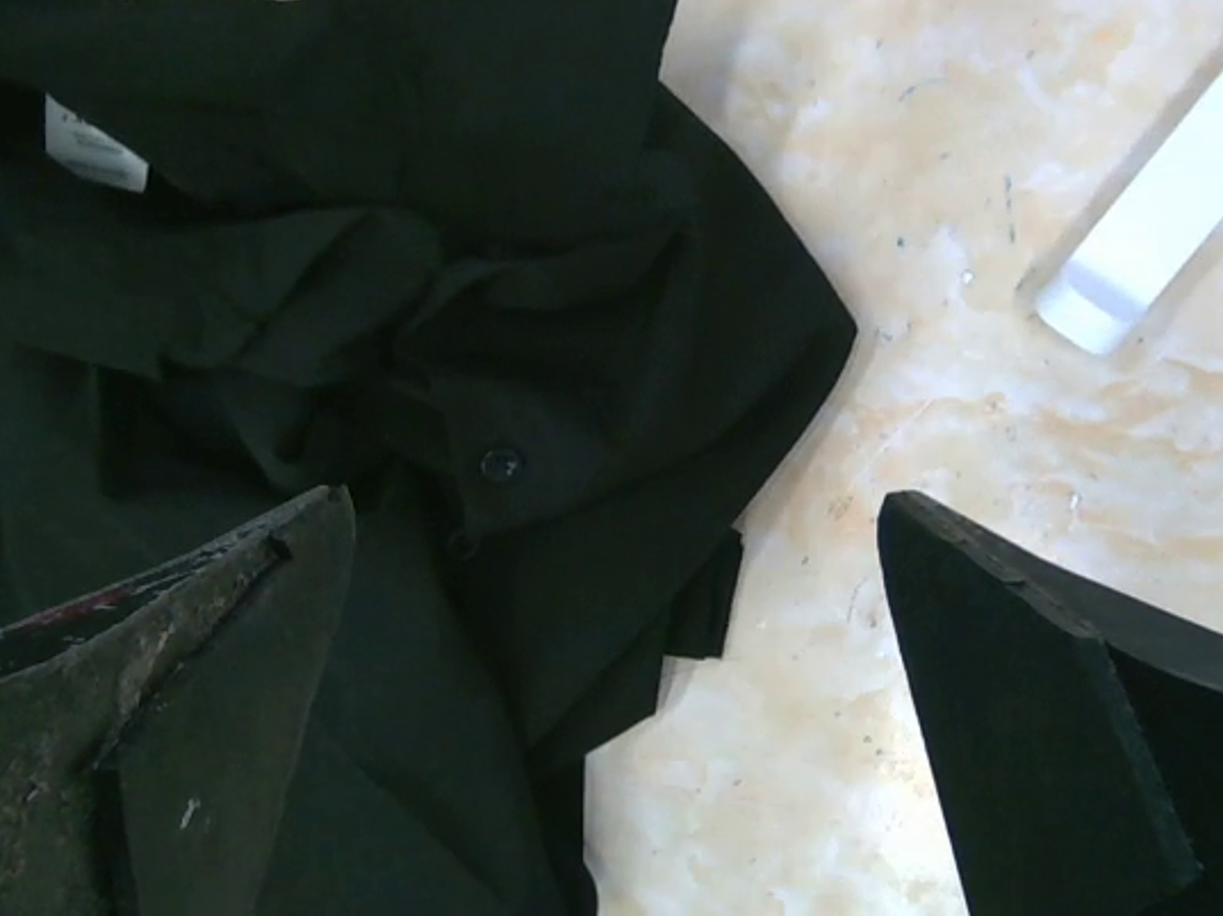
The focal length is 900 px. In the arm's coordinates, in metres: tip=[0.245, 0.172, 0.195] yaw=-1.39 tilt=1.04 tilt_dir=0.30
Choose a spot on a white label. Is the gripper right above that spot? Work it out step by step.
White label: pixel (78, 146)
Where the gripper would land: (714, 508)
Offset right in the picture ~ -0.219 m
Offset up in the picture ~ 0.125 m
Picture right, in the arm's axes = (cos(yaw), sin(yaw)) = (cos(-1.39), sin(-1.39)) = (0.180, -0.984)
Picture up, in the arm's axes = (-sin(yaw), cos(yaw)) = (0.984, 0.180)
Move = offset right * picture right + offset up * picture up = -0.219 * (0.180, -0.984) + 0.125 * (0.984, 0.180) = (0.084, 0.238) m
New position = tip + move = (0.245, 0.172) + (0.084, 0.238) = (0.329, 0.410) m
Distance to move = sqrt(0.084**2 + 0.238**2) = 0.252 m
Lined up (within 0.02 m)? 0.252 >= 0.02, so no
